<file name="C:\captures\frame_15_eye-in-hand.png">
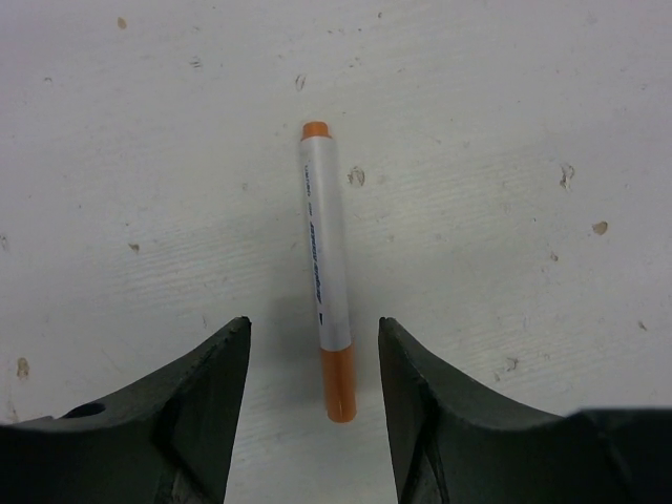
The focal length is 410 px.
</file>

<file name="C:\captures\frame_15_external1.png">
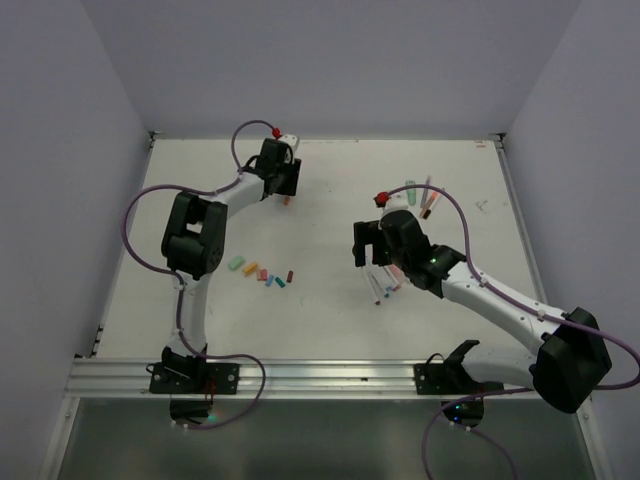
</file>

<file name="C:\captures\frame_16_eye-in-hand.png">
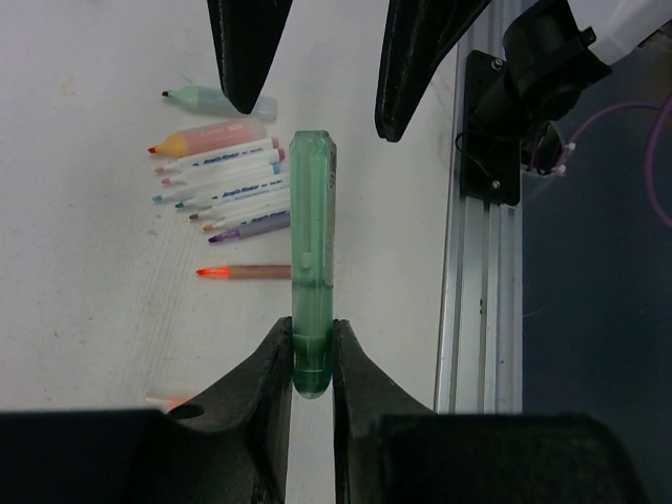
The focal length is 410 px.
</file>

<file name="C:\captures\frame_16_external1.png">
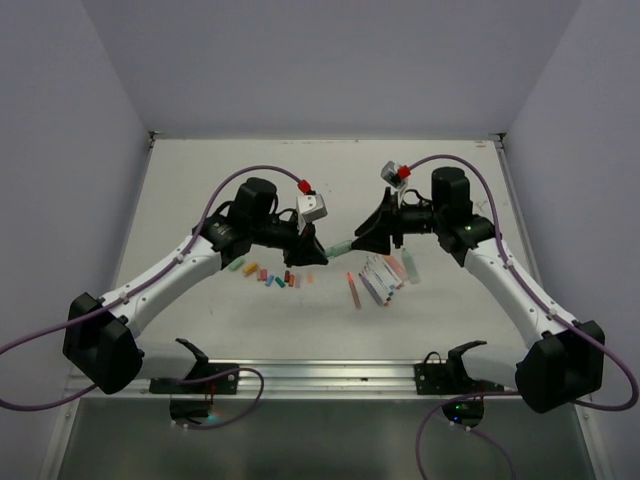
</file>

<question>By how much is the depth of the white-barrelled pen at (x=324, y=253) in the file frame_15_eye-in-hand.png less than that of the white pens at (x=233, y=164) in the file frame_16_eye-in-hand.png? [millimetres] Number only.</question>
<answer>192</answer>
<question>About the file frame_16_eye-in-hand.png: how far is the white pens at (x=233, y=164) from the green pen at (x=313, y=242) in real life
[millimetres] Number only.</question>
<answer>266</answer>
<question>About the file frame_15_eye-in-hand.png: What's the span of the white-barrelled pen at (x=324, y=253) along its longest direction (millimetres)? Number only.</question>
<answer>126</answer>
